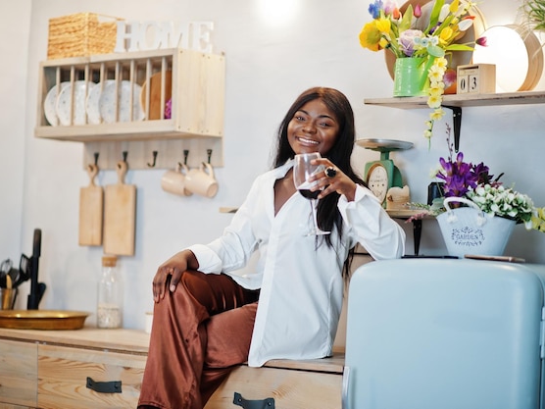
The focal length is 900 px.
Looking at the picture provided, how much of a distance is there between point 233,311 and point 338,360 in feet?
1.19

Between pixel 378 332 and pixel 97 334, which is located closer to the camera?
pixel 378 332

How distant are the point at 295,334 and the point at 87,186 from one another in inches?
61.6

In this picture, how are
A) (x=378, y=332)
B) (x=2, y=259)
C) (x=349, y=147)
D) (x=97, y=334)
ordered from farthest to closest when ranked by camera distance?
1. (x=2, y=259)
2. (x=97, y=334)
3. (x=349, y=147)
4. (x=378, y=332)

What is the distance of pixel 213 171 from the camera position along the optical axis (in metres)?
3.65

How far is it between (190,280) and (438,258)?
2.65 ft

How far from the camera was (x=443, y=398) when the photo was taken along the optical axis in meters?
2.35

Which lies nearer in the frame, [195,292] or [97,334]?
[195,292]

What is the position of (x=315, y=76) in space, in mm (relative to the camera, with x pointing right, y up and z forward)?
(161, 482, 3425)

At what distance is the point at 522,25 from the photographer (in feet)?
9.48

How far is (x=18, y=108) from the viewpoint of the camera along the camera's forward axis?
4235 millimetres

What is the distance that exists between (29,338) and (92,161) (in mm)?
915

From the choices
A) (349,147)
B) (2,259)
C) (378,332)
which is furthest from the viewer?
(2,259)

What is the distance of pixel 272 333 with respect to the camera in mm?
2789

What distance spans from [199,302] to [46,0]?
2.04 m

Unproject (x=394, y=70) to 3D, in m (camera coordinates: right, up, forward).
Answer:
(0.41, 0.45, 3.01)

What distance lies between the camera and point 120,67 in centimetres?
360

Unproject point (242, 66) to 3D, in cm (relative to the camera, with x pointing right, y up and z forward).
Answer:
(-12, 55, 361)

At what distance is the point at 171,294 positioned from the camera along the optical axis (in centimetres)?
278

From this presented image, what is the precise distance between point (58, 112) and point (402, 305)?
6.32ft

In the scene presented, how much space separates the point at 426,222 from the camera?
311 centimetres

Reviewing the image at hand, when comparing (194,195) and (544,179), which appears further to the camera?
(194,195)

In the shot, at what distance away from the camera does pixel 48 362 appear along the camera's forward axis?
11.0ft
